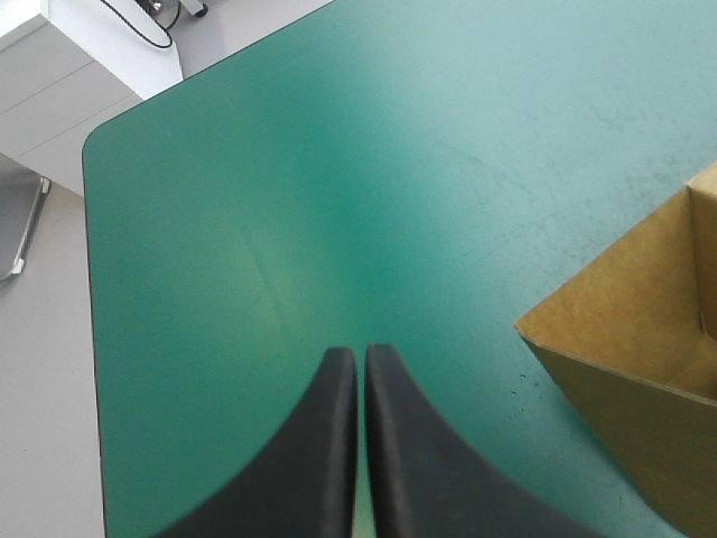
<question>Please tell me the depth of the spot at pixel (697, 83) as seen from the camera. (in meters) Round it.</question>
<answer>Approximately 0.42 meters</answer>
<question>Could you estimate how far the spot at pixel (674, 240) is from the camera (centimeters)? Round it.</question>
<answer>Approximately 30 centimeters</answer>
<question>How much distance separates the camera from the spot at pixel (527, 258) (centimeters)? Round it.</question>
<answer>Approximately 42 centimeters</answer>
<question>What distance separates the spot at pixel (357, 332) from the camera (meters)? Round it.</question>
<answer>Approximately 0.44 meters</answer>
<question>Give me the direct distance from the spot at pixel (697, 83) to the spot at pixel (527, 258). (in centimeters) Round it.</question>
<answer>Approximately 18 centimeters</answer>
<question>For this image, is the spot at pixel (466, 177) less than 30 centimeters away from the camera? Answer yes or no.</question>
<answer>No</answer>
